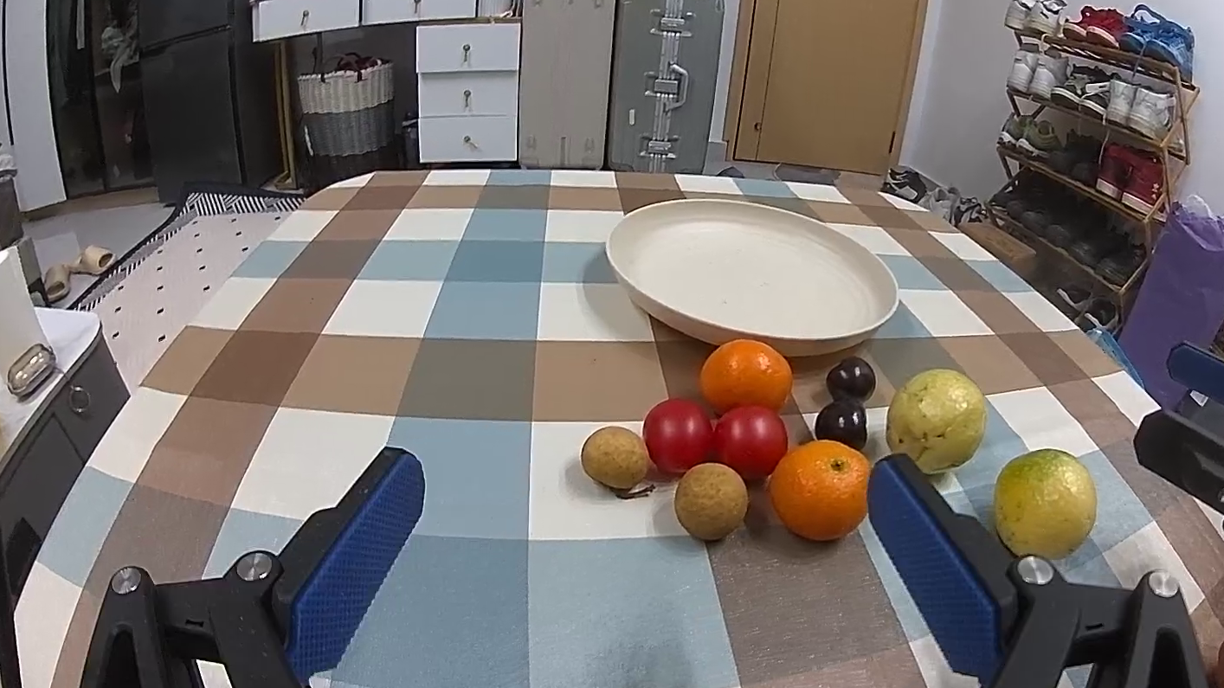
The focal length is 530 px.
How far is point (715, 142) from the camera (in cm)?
226.8
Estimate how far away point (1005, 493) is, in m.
0.17
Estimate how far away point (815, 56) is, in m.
2.11
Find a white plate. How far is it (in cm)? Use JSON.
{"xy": [724, 270], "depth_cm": 37.5}
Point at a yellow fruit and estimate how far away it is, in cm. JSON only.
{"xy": [935, 422], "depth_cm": 19.8}
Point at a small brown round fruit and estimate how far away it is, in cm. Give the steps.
Location: (709, 500)
Edge pixels: (682, 525), (740, 476)
Apparent size = √((740 - 682)² + (525 - 476)²) = 76 px
Real size ≈ 2.7 cm
Depth = focal length × real size / apparent size = 530 × 2.7 / 76 = 18.8 cm
